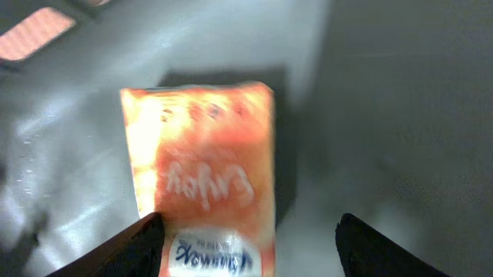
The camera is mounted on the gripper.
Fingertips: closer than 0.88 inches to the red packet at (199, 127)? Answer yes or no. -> No
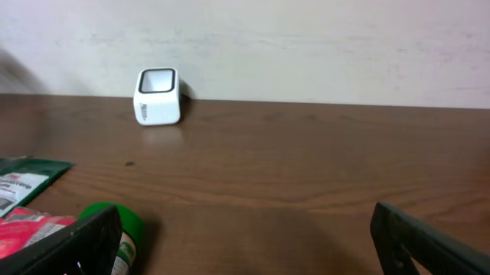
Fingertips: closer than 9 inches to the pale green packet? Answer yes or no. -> No
